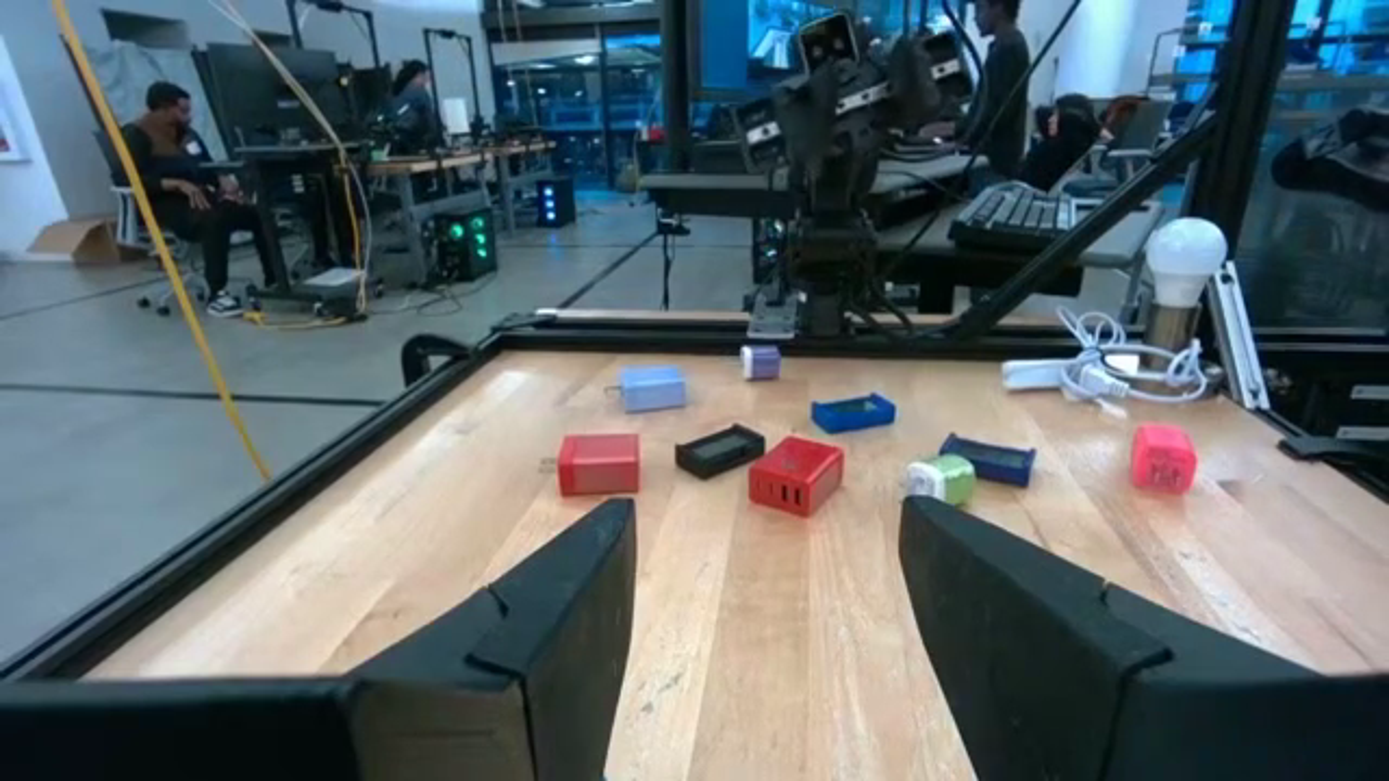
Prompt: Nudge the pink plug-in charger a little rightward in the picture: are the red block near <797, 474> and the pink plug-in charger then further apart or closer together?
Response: Further apart.

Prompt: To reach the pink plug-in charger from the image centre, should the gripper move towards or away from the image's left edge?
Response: Away from.

